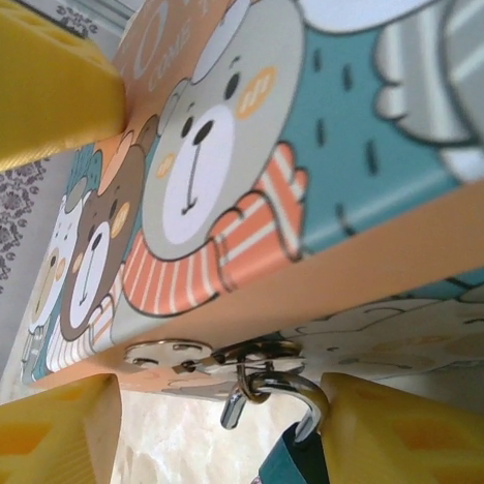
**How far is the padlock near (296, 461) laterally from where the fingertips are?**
1.7 centimeters to the right

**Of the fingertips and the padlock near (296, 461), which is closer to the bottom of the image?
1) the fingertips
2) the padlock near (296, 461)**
2)

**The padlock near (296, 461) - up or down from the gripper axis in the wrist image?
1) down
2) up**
1)

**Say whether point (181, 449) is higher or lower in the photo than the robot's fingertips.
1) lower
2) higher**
1)

